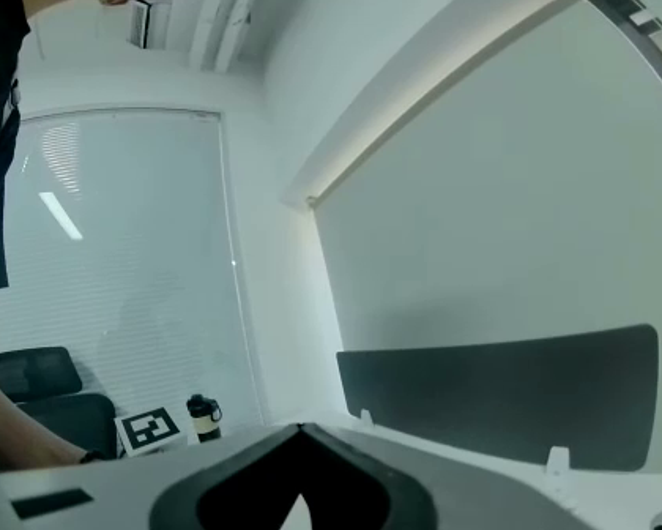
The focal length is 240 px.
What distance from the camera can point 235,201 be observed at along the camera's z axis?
3.534 feet

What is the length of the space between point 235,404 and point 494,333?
92.5cm

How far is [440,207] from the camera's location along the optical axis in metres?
0.685

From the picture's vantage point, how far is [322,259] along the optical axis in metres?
1.192

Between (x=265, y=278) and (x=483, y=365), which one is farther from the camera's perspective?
(x=265, y=278)

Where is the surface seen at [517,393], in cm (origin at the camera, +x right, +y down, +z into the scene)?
(34.6, 21.5, 33.7)

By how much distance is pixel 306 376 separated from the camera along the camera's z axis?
969mm

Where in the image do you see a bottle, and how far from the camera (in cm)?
(204, 418), 54.3 cm

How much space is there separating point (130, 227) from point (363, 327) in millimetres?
1066

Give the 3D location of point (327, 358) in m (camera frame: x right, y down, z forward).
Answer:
(-0.013, 0.436, 1.051)

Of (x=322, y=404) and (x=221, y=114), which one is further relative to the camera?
(x=221, y=114)

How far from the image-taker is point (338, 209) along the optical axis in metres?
1.077

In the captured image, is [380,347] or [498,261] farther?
[380,347]

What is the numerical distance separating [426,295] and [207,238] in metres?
0.895

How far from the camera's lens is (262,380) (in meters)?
0.862

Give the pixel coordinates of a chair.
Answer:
[46,380]

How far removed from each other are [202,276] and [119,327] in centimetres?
38.7

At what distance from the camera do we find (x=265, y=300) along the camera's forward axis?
0.993 metres

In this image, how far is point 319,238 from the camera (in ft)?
3.993
